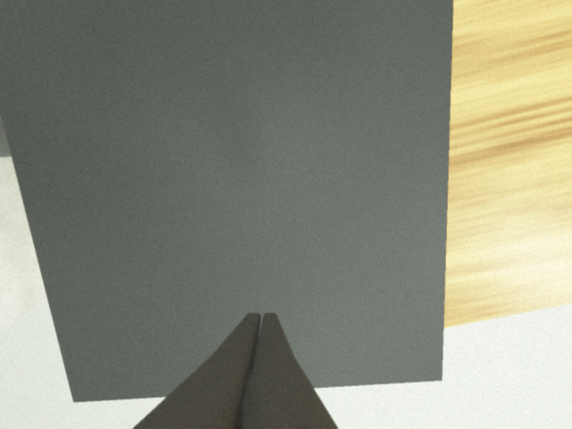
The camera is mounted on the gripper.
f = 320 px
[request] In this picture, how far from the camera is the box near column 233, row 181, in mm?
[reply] Depth: 190 millimetres.
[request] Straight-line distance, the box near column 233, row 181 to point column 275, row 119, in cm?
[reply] approx 4.3 centimetres
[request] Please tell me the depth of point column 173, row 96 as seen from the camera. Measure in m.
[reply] About 0.180 metres from the camera.
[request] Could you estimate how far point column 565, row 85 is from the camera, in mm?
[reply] I'd say 234 millimetres.
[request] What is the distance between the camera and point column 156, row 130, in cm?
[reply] Roughly 18.4 centimetres.
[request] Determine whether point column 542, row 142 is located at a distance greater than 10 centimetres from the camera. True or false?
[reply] true
